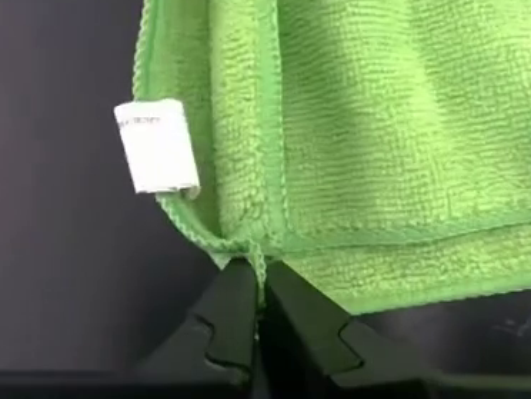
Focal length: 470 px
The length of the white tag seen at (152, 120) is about 23 millimetres.
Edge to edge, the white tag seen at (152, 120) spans 16 millimetres.
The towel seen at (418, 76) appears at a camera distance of 120 millimetres.
